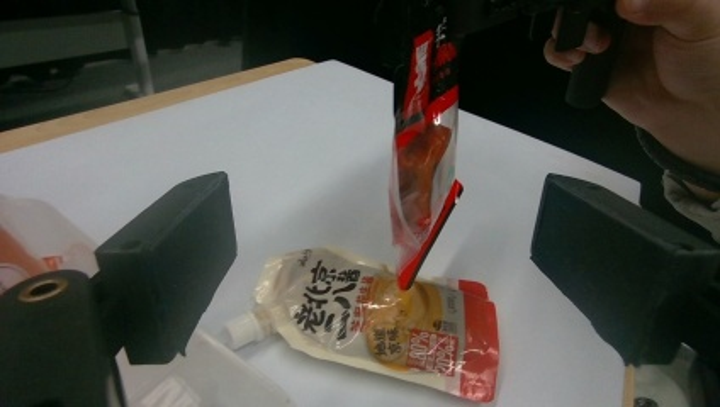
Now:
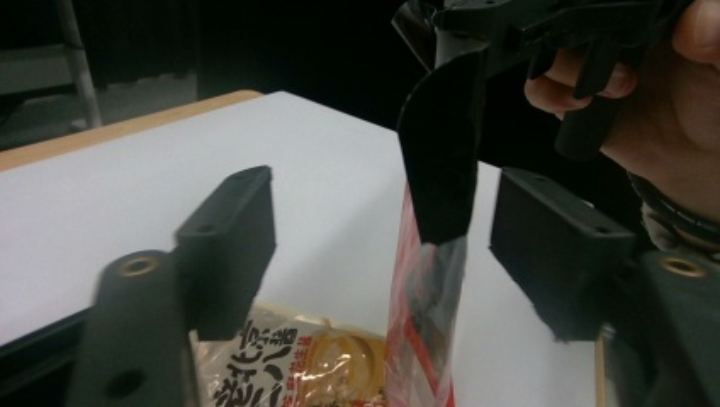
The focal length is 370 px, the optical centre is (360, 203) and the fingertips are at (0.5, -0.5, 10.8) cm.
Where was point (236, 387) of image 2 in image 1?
[312, 311]
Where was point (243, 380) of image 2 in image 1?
[317, 307]
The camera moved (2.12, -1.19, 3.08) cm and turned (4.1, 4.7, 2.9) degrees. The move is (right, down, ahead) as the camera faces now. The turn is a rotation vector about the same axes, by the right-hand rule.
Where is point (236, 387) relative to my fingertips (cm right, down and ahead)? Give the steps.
In image 1: (312, 311)
Lens distortion: small
Corrected for the turn = (312, 311) rotated by (-4.1, -4.7, -2.9) degrees = (286, 345)
Shift in x = 286 − 236 = 50 px
Pixels from centre = 286 − 360 = -74 px
Depth = (focal length × move right − pixels from centre × move ahead) / shift = (370 × 2.12 − (-74) × 3.08) / 50 = (784.4 − (-227.92)) / 50 = 1012.32 / 50 = 20.2 cm
Right of the camera = (x − centre x) × depth / focal length = (236 − 360) × 20.2 / 370 = -6.8 cm
Down from the camera = (y − centre y) × depth / focal length = (387 − 203) × 20.2 / 370 = 10.0 cm
From the fingertips = (right, down, depth) − fingertips = (-6.8, 10.0, 20.2) − (0.5, -0.5, 10.8) = (-7.3, 10.5, 9.4) cm
Would closing now pinch that exact spot? no
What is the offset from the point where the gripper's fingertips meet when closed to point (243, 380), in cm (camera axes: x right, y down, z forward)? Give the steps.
In image 1: (317, 307)
Lens distortion: small
Corrected for the turn = (317, 307) rotated by (-4.1, -4.7, -2.9) degrees = (291, 341)
Shift in x = 291 − 243 = 48 px
Pixels from centre = 291 − 360 = -69 px
Depth = (focal length × move right − pixels from centre × move ahead) / shift = (370 × 2.12 − (-69) × 3.08) / 48 = (784.4 − (-212.52)) / 48 = 996.92 / 48 = 20.8 cm
Right of the camera ≈ -6.6 cm
Down from the camera ≈ 10.1 cm
From the fingertips = (right, down, depth) − fingertips = (-6.6, 10.1, 20.8) − (0.5, -0.5, 10.8) = (-7.1, 10.6, 10.0) cm
Would closing now pinch that exact spot? no
